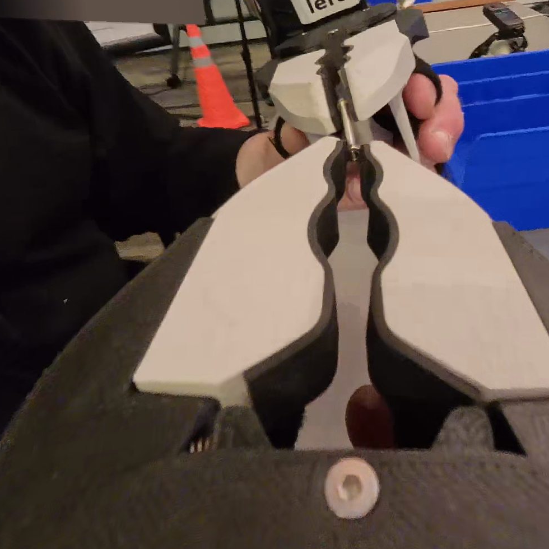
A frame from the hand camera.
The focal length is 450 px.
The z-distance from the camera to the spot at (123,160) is 0.388 m.
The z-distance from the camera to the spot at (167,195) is 0.419 m.
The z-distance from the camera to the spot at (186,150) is 0.406 m.
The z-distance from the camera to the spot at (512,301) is 0.075 m.
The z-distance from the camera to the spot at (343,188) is 0.122 m.
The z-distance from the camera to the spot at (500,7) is 0.785 m.
